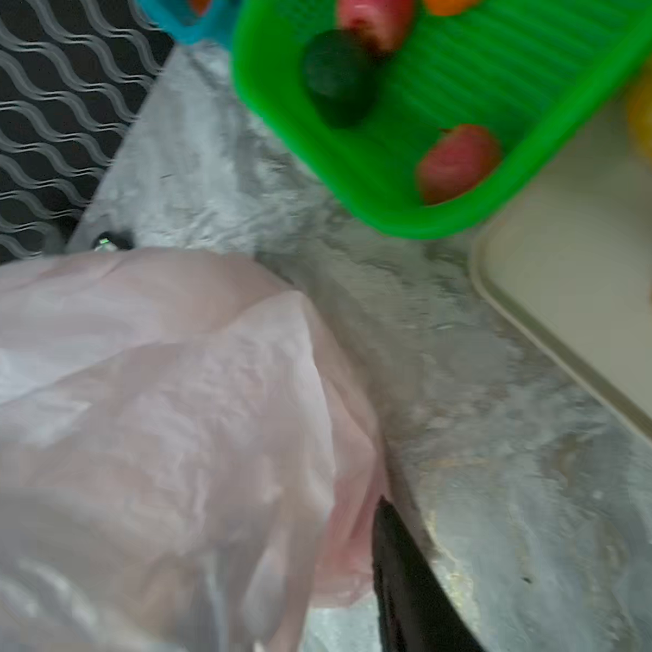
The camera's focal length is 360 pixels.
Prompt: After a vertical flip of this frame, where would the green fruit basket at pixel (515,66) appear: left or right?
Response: right

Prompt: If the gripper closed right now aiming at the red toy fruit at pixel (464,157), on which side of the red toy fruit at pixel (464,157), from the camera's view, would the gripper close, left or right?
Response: left

